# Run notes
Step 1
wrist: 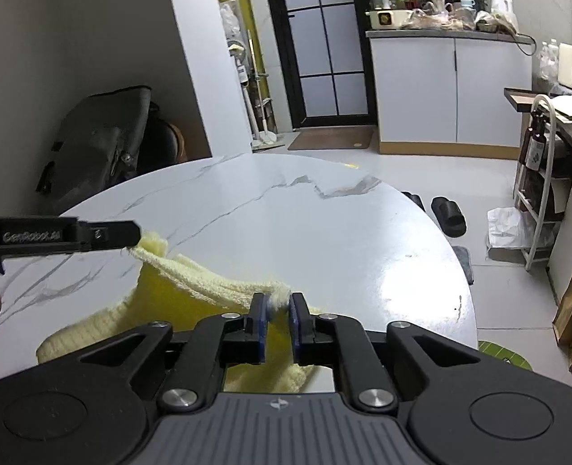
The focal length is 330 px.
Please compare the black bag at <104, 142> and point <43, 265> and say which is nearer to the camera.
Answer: point <43, 265>
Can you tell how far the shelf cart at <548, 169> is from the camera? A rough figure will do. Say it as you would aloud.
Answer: eighty-two centimetres
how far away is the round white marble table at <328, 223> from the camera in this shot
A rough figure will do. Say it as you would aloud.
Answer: thirty-one centimetres
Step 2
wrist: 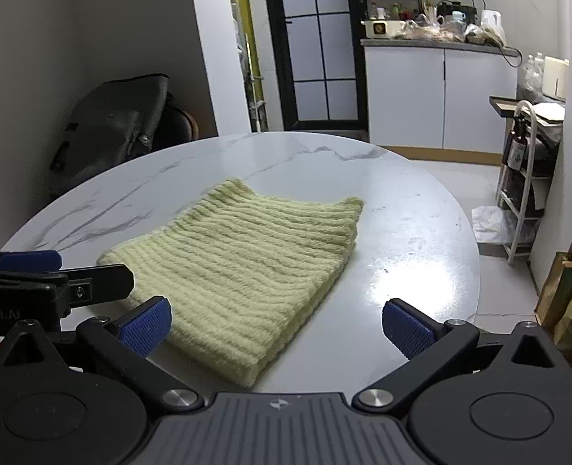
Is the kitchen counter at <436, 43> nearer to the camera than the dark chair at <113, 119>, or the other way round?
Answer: the dark chair
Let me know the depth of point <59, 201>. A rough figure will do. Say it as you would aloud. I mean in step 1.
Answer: seventy-two centimetres
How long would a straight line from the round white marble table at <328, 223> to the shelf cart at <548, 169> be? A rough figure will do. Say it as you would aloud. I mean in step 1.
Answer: ninety-eight centimetres
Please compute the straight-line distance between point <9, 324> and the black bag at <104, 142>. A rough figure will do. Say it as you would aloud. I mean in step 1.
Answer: fifty-eight centimetres
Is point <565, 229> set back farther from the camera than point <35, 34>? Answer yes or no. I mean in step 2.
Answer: yes
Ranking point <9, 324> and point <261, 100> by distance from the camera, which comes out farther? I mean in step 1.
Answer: point <261, 100>
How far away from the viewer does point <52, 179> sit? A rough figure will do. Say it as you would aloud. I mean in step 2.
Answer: seventy-eight centimetres
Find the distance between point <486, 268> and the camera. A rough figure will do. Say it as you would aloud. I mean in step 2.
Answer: one hundred sixteen centimetres
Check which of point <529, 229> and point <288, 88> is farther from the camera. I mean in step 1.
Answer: point <288, 88>
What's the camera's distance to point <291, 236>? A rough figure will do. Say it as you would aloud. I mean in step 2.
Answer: twenty-seven centimetres
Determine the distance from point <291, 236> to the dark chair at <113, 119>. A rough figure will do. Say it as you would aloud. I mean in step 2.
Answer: seventy-four centimetres
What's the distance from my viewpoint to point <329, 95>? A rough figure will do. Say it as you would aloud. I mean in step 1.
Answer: two hundred forty centimetres
